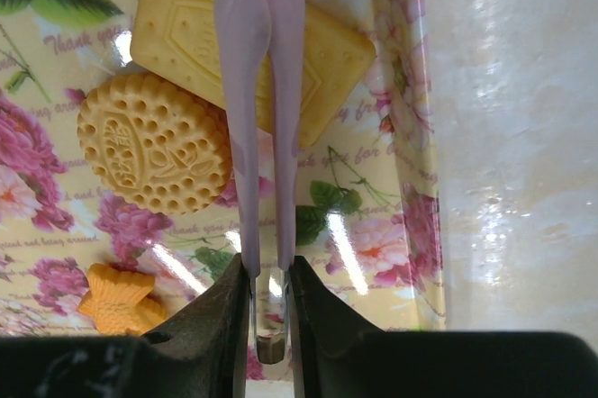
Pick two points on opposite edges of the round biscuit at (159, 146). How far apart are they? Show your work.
Actual size ≈ 5.0 cm
Edges: (81, 105), (227, 183)
Size in the image = √((227 - 81)² + (183 - 105)²) = 166 px
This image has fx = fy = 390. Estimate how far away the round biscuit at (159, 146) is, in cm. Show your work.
Distance = focal length · actual size / size in the image = 390 · 5.0 / 166 = 11.7 cm
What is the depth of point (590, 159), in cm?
11.3
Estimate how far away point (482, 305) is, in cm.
16.7
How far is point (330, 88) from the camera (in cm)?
9.9
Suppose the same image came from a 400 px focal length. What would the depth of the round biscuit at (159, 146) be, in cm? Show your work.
Distance = focal length · actual size / size in the image = 400 · 5.0 / 166 = 12.0 cm
